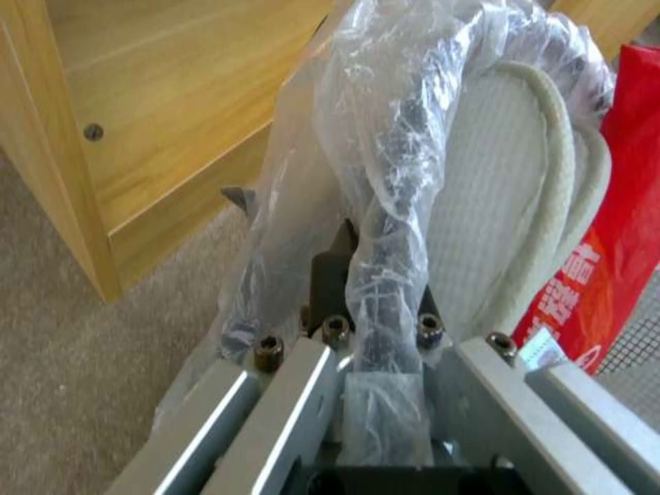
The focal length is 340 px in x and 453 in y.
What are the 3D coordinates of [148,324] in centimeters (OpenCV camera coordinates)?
(-17.7, 5.5, 32.8)

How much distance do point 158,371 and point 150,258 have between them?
8.2 centimetres

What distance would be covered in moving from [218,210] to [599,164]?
1.115ft

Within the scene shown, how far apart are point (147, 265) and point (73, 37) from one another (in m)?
0.17

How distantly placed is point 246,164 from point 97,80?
5.59 inches

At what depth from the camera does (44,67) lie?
15.8 centimetres

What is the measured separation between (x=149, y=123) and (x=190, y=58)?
7.7cm

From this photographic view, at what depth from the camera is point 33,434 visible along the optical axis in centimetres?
26.9

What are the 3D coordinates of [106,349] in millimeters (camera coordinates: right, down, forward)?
(-206, 69, 307)

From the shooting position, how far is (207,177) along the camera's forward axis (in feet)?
1.04

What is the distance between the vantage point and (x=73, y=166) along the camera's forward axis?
201 millimetres

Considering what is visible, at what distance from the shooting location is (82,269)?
1.058 ft

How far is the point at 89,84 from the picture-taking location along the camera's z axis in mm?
292

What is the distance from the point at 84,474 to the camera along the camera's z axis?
27.0cm

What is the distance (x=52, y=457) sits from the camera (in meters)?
0.27

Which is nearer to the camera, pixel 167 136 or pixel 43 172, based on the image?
pixel 43 172

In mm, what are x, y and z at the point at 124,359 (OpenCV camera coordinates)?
(-190, 76, 309)

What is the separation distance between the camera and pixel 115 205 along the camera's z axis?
0.26 metres

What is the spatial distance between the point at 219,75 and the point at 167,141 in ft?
0.28

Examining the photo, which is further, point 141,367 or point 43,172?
point 141,367

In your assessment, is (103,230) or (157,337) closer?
(103,230)
